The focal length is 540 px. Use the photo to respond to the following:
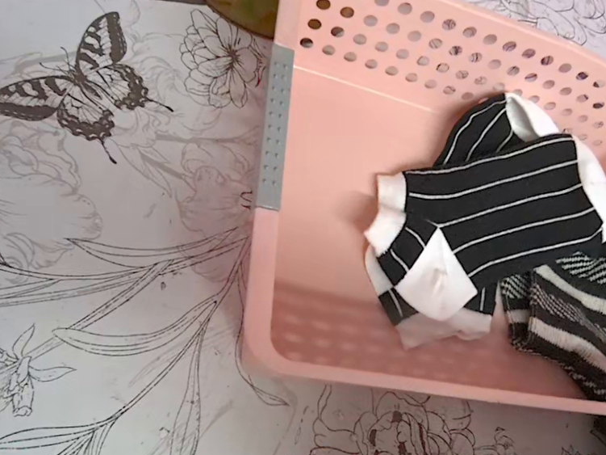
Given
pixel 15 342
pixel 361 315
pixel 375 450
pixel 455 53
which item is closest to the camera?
pixel 15 342

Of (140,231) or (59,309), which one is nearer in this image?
(59,309)

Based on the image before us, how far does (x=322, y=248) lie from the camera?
0.328 meters

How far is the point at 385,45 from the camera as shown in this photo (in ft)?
1.132

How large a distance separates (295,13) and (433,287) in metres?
0.160

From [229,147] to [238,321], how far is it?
0.322 ft

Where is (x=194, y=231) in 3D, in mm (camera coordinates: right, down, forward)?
(-58, 3, 311)

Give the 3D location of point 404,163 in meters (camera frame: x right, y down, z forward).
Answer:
(0.070, -0.039, 0.366)

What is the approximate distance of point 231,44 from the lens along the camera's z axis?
0.359 metres

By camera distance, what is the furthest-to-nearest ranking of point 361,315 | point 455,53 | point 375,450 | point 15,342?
point 455,53 > point 361,315 > point 375,450 > point 15,342

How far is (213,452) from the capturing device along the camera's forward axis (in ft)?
0.903

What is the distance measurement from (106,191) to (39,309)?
65mm

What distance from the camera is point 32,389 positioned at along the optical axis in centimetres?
26.4

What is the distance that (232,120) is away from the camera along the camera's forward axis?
13.42 inches

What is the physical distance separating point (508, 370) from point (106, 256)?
0.248 metres

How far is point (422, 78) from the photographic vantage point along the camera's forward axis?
1.199 ft

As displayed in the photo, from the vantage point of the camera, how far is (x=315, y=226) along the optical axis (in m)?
0.331

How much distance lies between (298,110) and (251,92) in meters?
0.031

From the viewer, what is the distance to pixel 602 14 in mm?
497

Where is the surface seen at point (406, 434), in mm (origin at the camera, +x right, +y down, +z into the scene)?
(61, 114, 307)

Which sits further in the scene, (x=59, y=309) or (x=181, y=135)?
(x=181, y=135)

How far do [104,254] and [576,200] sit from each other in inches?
11.62
